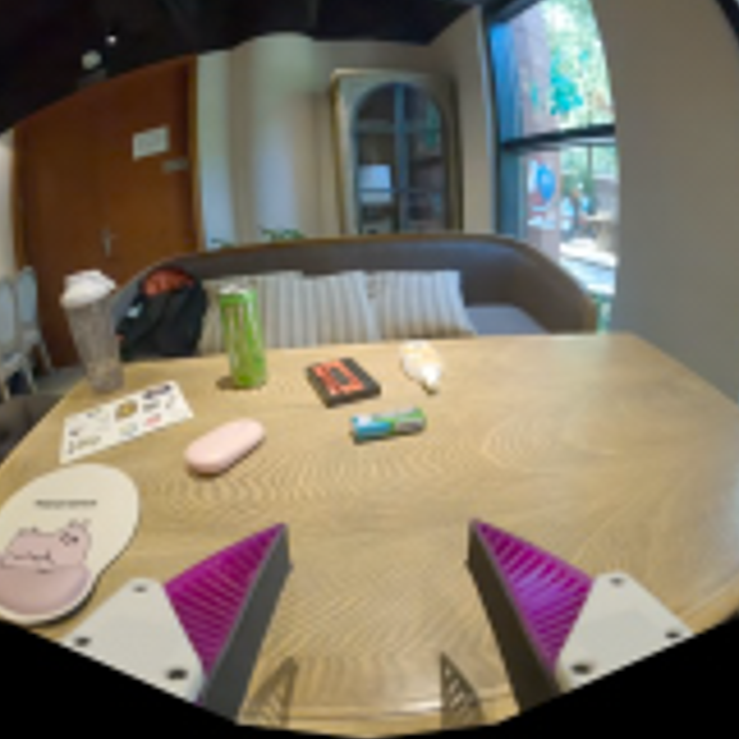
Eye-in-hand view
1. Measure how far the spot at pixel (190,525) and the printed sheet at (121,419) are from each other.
approximately 28.1 centimeters
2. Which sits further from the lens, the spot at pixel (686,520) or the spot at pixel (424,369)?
the spot at pixel (424,369)
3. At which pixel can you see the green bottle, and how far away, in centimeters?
(245,337), 55.8 centimeters
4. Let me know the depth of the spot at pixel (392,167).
approximately 245.9 centimeters
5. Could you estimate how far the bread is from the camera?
no bread in this image
